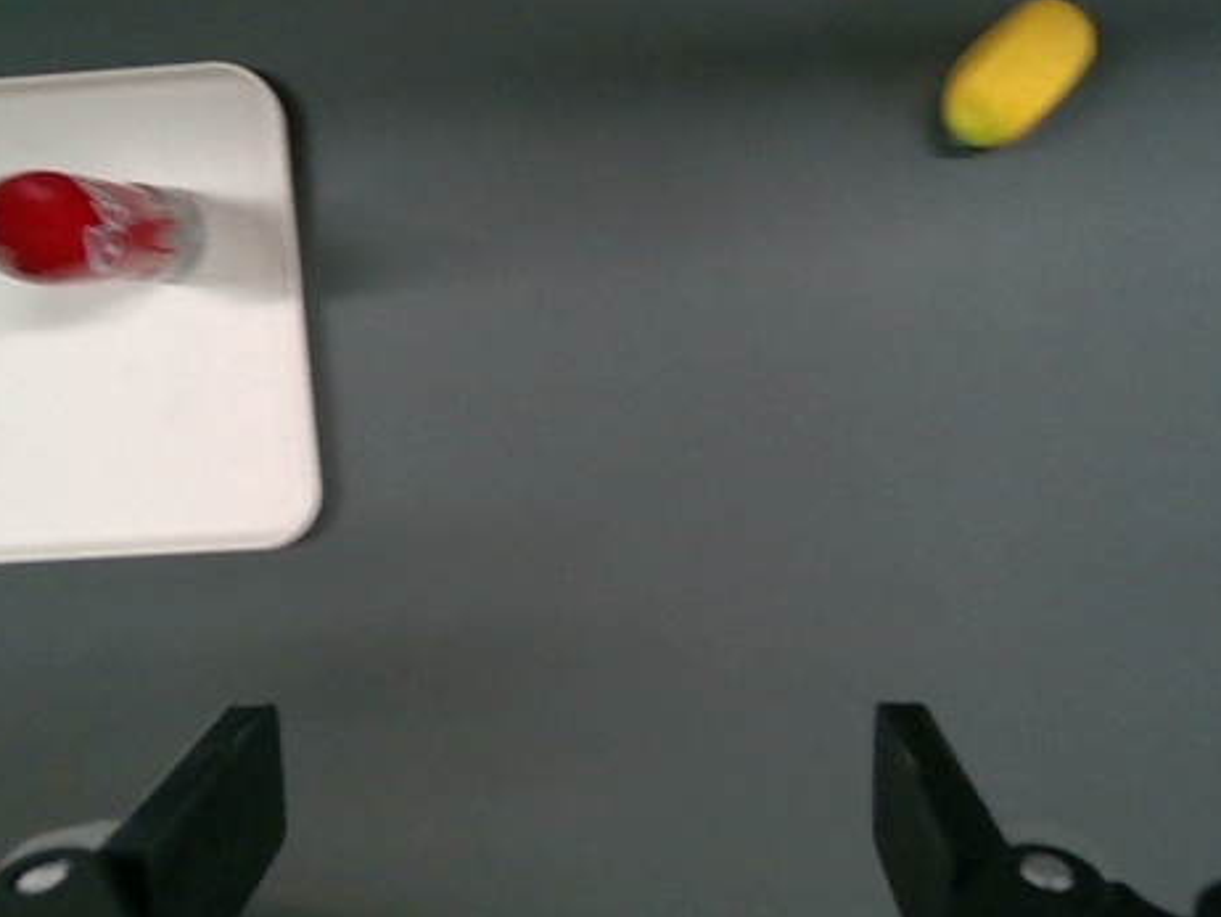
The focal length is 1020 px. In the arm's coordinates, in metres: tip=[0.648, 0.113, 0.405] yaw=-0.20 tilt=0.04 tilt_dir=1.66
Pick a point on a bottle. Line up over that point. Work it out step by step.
Bottle: pixel (46, 225)
Going straight down, the gripper lands at: (626, 402)
Error right in the picture: about -0.241 m
Error up in the picture: about 0.097 m
Picture right, in the arm's axes = (cos(yaw), sin(yaw)) = (cos(-0.20), sin(-0.20)) = (0.980, -0.199)
Picture up, in the arm's axes = (-sin(yaw), cos(yaw)) = (0.199, 0.980)
Move = error right * picture right + error up * picture up = -0.241 * (0.980, -0.199) + 0.097 * (0.199, 0.980) = (-0.217, 0.143) m
Goal = tip + move = (0.648, 0.113) + (-0.217, 0.143) = (0.431, 0.256) m
Distance to move = sqrt((-0.217)^2 + 0.143^2) = 0.260 m
Lined up before the move (within 0.02 m)? 0.260 >= 0.02, so no
